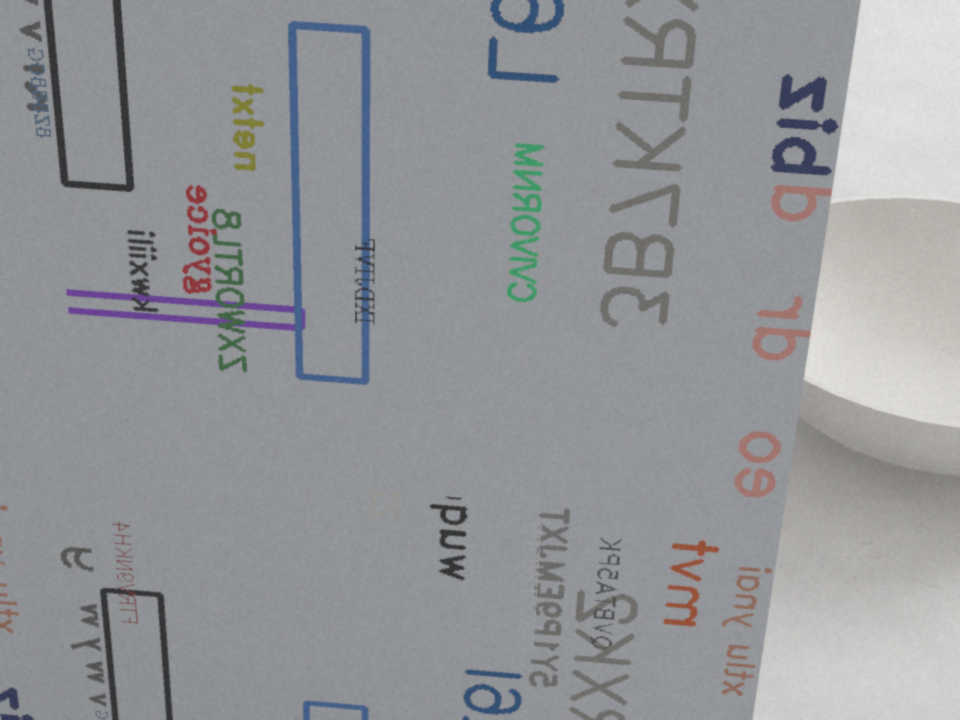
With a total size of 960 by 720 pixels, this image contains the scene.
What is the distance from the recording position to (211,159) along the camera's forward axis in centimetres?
38.7

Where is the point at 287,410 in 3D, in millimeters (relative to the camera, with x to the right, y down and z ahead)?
(-43, 11, 419)

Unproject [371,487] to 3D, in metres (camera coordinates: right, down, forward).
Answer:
(-0.025, 0.029, 0.428)

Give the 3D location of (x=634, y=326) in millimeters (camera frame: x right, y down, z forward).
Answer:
(33, -7, 399)

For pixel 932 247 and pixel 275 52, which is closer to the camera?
pixel 275 52

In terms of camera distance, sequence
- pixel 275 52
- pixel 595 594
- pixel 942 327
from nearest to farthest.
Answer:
pixel 275 52, pixel 595 594, pixel 942 327

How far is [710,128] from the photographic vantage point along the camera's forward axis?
1.224 feet

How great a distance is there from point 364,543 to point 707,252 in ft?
0.36

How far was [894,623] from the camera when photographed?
2.016 ft

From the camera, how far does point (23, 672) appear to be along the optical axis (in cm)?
46.8

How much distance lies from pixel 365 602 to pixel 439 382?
0.07 meters

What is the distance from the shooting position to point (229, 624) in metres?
0.45

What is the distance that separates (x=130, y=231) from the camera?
1.305 feet

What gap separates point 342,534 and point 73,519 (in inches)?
2.52

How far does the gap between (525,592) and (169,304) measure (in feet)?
0.35

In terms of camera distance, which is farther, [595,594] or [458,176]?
[595,594]

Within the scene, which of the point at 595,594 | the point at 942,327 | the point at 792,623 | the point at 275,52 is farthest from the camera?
the point at 942,327

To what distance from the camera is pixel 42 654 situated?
0.46m

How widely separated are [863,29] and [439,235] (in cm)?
71.4

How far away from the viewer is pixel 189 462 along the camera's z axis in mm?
429

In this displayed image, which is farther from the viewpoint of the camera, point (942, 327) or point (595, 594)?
point (942, 327)

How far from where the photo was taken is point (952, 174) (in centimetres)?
89.8

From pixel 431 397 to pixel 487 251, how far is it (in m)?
0.04
